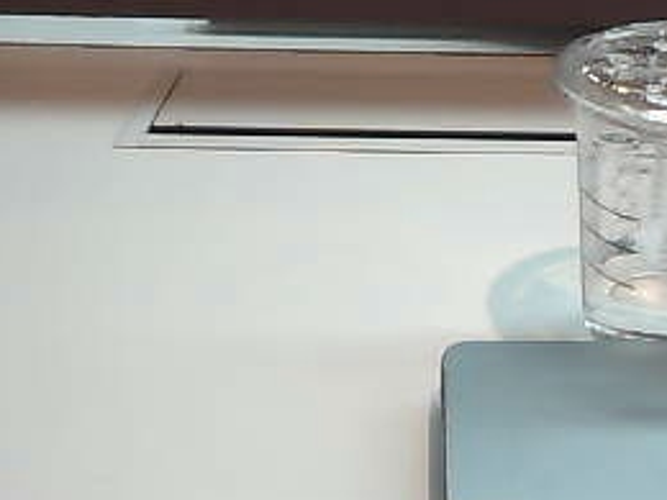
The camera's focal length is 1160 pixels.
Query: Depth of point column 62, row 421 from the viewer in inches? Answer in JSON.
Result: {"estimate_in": 15.6}
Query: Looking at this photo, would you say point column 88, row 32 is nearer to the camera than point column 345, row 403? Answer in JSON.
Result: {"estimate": false}
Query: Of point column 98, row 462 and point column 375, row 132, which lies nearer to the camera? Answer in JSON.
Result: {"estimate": "point column 98, row 462"}
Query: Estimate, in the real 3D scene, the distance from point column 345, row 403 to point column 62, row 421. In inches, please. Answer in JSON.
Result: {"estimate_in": 3.7}
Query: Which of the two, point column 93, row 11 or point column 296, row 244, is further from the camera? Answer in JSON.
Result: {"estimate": "point column 93, row 11"}
